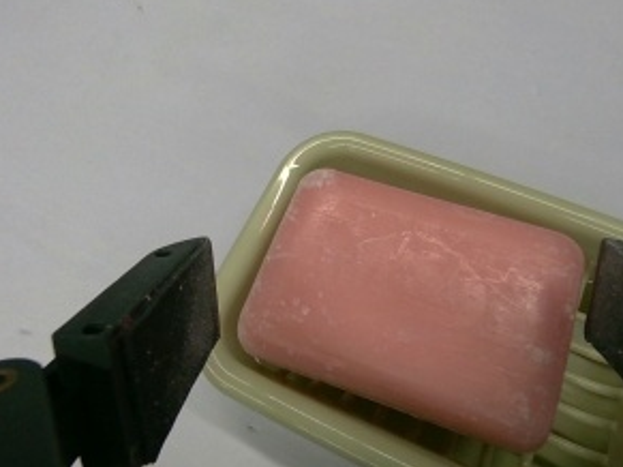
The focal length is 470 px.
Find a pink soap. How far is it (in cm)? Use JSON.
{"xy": [412, 303], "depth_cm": 10.9}
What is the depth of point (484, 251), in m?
0.112
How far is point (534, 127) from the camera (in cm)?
17.7
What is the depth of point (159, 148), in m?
0.188
